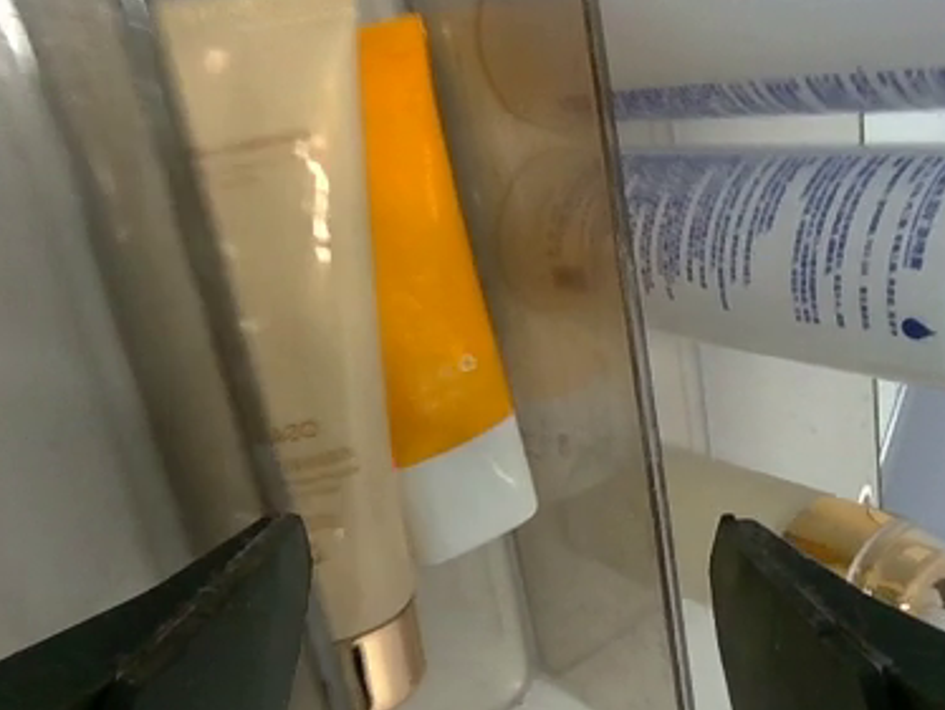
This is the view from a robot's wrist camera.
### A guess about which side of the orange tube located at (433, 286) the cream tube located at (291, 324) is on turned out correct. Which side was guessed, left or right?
left

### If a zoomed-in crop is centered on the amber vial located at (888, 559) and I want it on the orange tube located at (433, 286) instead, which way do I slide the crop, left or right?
left

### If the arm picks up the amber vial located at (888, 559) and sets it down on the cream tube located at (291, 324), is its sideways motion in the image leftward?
yes

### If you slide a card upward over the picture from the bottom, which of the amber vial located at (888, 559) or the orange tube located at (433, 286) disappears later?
the orange tube

